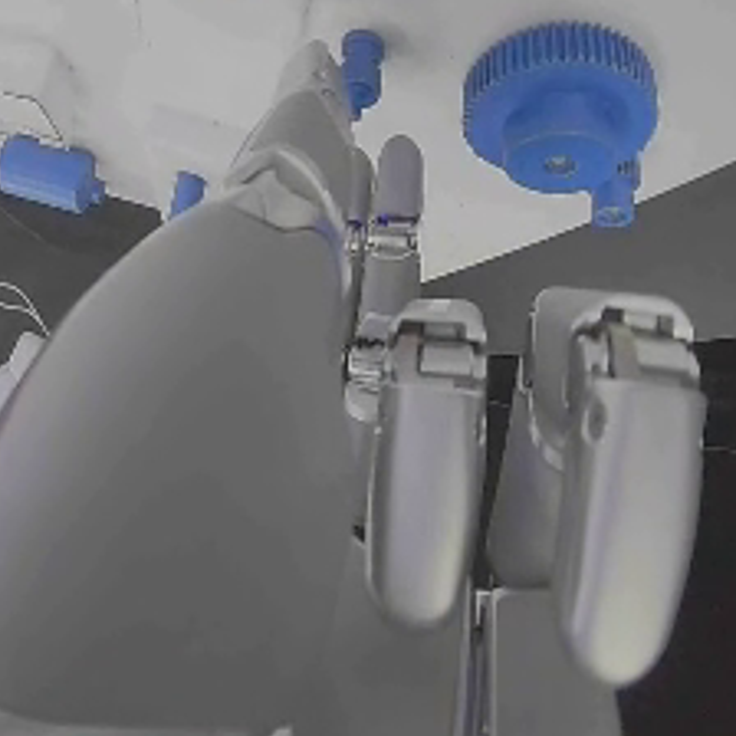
- the blue gear at (x=553, y=106) z distance from camera: 10.9 cm
- camera-nearest of pixel (x=14, y=11) and pixel (x=80, y=156): pixel (x=14, y=11)
- distance camera to pixel (x=208, y=106): 15.4 cm
- foreground pick, pixel (x=139, y=116) vs pixel (x=41, y=175): pixel (x=139, y=116)
- farther of pixel (x=533, y=215) and pixel (x=458, y=21): pixel (x=533, y=215)
- distance between pixel (x=139, y=116) and the blue gear at (x=553, y=106): 16.9 cm
- direct distance pixel (x=14, y=11)–pixel (x=80, y=156): 12.5 cm
